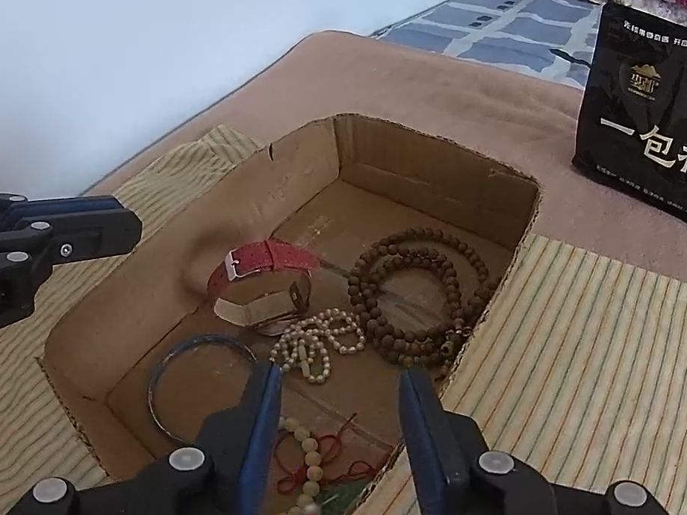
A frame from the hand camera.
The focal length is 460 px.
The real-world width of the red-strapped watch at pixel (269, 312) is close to 5.8 cm.
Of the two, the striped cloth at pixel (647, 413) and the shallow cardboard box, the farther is the shallow cardboard box.
